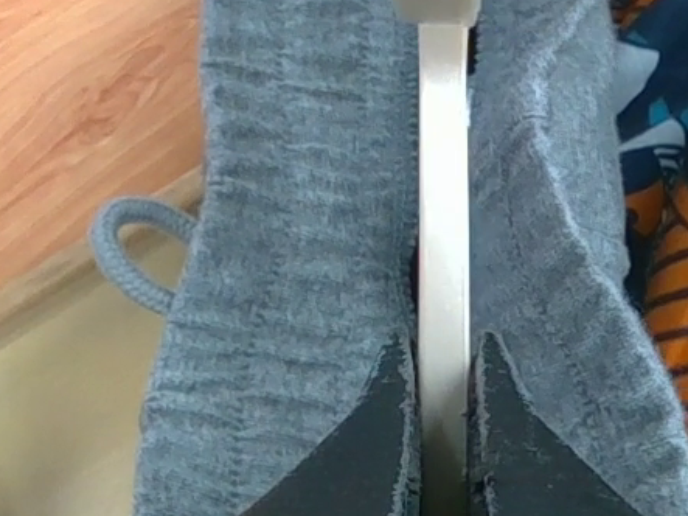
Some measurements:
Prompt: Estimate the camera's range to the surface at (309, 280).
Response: Estimated at 20.1 centimetres.

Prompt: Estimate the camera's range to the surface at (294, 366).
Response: Estimated at 19.7 centimetres.

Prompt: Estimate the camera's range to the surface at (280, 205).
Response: Estimated at 20.5 centimetres.

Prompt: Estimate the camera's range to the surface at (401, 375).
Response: Estimated at 12.4 centimetres.

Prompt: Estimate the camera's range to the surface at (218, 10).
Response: Estimated at 22.0 centimetres.

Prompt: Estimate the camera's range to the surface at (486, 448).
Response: Estimated at 10.0 centimetres.

